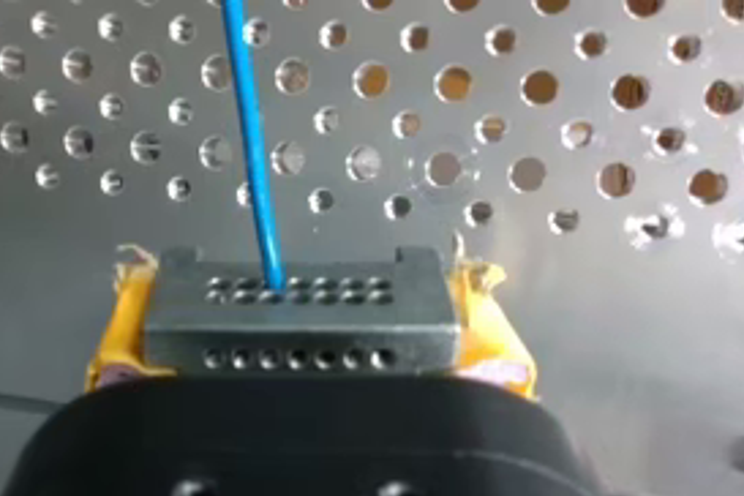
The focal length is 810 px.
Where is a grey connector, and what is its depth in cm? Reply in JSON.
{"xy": [298, 306], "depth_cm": 11.0}
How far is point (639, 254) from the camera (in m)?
0.196
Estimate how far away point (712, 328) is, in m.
0.196
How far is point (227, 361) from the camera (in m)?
0.108
